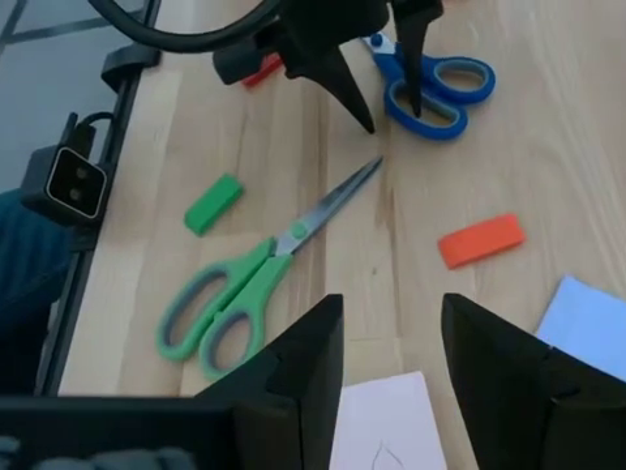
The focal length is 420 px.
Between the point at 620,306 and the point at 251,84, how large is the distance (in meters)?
0.314

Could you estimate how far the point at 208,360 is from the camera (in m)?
0.266

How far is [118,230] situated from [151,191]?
40 millimetres

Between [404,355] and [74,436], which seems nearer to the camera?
[74,436]

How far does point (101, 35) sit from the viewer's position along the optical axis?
2005 millimetres

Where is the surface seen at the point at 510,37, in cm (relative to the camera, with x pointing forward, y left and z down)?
(31.3, -15.3, -15.3)

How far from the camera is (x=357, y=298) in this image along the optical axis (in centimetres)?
26.3

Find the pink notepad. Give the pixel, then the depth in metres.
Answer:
(381, 424), 0.220 metres

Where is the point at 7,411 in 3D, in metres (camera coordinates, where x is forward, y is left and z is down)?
(0.037, 0.025, 0.015)

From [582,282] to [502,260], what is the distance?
45 mm

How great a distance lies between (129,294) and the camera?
0.313 meters

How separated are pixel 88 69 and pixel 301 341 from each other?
2208 mm

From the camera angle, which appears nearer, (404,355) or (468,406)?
(468,406)

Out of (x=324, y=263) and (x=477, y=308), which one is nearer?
(x=477, y=308)

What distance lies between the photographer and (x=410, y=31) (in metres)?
0.245

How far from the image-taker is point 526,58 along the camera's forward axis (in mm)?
301

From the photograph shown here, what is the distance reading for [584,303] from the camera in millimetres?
220

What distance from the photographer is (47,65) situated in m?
2.017
